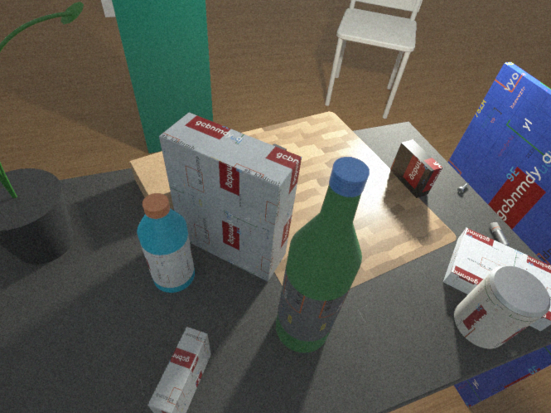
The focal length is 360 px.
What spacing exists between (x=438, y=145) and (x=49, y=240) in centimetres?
217.0

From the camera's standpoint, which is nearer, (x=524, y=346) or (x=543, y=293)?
(x=543, y=293)

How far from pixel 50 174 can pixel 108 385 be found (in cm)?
30.6

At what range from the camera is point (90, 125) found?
2077mm

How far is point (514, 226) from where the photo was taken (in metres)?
0.921

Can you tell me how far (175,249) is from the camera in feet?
1.524

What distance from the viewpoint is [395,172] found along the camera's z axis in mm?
741

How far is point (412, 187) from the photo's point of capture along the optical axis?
70.8 centimetres

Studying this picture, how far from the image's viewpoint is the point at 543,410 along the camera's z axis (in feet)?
4.062

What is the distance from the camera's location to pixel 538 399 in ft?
4.137

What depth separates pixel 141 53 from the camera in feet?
5.158

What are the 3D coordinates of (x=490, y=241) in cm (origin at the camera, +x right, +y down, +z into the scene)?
(35.8, 5.9, 60.6)

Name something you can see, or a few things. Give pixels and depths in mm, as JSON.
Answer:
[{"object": "bottle", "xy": [322, 261], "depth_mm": 343}, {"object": "can", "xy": [501, 307], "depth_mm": 447}, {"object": "box", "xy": [181, 377], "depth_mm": 392}]

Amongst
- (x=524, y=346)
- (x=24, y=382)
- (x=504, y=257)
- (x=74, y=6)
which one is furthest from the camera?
(x=504, y=257)

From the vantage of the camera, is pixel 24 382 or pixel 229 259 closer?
pixel 24 382

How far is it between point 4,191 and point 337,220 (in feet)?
1.541

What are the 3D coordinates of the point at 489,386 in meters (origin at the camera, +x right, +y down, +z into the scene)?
(0.660, 0.555, 1.111)

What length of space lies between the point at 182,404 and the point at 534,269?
0.557 metres
